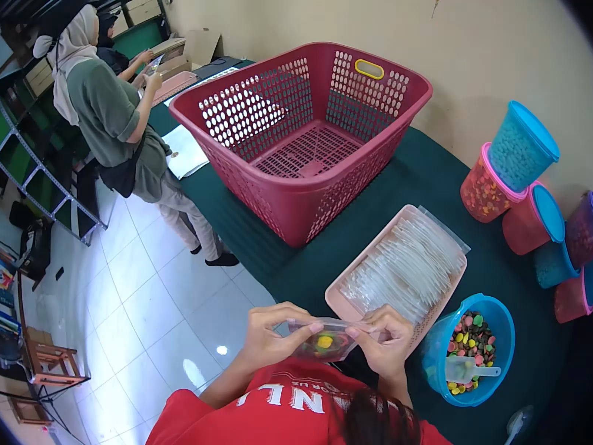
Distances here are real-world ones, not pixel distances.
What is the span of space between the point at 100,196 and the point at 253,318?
231.9 cm

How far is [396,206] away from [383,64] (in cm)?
41.1

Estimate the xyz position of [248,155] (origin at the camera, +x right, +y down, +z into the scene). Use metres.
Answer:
(-0.150, -0.208, 0.682)

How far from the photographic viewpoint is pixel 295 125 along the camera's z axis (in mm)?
744

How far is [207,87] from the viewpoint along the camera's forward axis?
0.454 m

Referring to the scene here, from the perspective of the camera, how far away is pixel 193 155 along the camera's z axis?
73.1 cm

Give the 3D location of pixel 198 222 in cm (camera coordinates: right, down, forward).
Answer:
(-49.7, 0.0, 108.8)

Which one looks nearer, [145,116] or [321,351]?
[321,351]

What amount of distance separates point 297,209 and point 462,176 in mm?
670

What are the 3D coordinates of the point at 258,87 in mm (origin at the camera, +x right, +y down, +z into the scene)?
(-102, -381, 556)

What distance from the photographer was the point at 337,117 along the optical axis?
29.37 inches

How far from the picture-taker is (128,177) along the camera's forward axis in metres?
0.636

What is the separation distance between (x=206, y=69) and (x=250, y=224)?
47.69 inches

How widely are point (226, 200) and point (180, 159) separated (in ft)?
0.999

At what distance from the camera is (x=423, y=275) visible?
1.445 feet

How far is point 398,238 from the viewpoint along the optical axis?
0.478 m

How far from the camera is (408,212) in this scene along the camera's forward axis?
1.610 feet

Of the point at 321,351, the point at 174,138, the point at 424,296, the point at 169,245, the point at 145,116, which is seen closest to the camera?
the point at 321,351

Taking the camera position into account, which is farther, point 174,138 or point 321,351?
point 174,138

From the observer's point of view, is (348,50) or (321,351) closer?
(321,351)

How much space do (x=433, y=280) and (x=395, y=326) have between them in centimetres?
28.5

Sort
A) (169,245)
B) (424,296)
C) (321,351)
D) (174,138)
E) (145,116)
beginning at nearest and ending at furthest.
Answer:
(321,351)
(424,296)
(145,116)
(174,138)
(169,245)

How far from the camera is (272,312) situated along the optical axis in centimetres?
23.9
